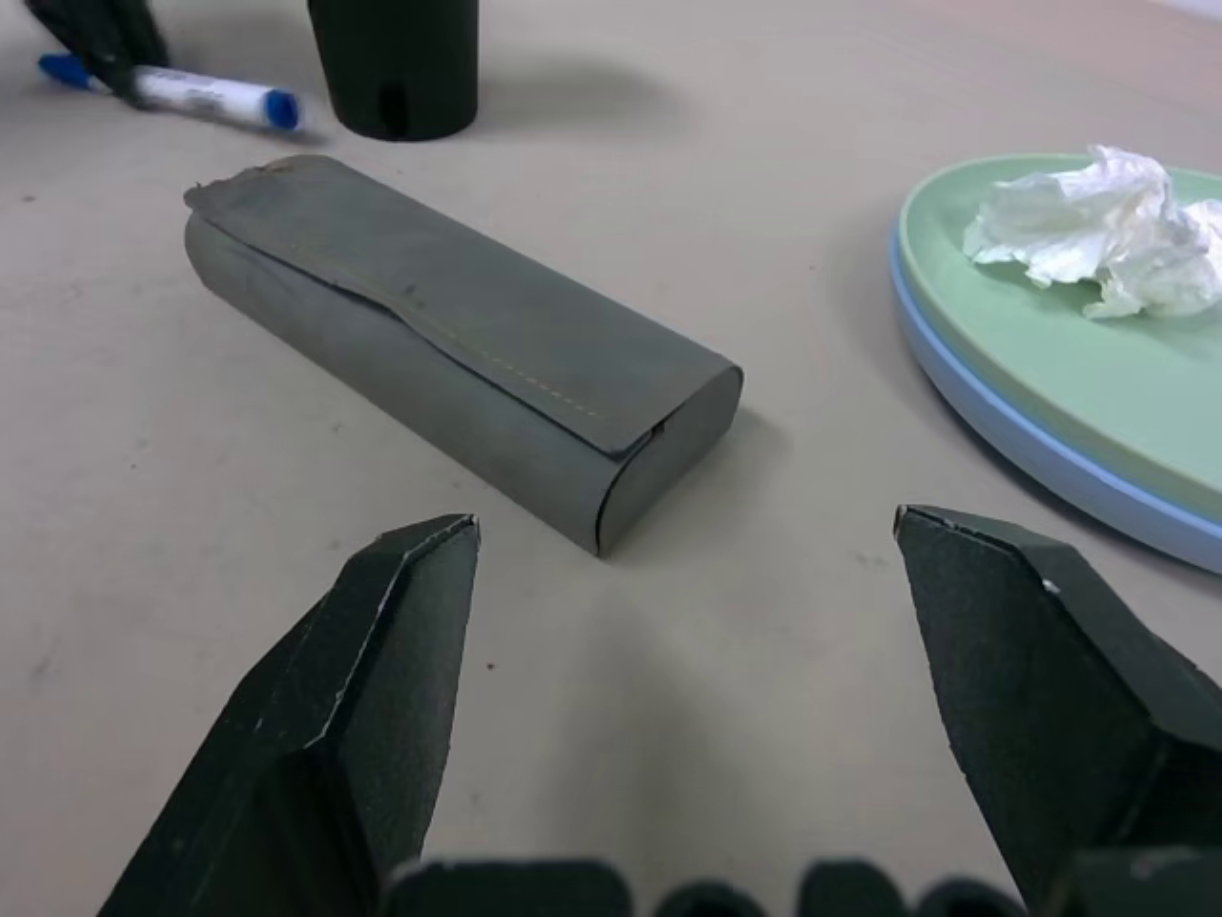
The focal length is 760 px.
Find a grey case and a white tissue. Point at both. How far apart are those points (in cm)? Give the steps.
Grey case: at (575, 402), depth ≈ 15.7 cm
White tissue: at (1104, 224), depth ≈ 21.1 cm
Difference in the image plane ≈ 15.7 cm
Depth difference = 21.1 − 15.7 = 5.4 cm
Total distance = √(difference in the image plane² + depth difference²) = √(15.7² + 5.4²) = 16.6 cm
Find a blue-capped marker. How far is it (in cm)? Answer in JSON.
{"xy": [243, 104], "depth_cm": 27.6}
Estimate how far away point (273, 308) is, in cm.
19.7
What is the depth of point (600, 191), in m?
0.276
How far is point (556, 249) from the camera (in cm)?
24.6
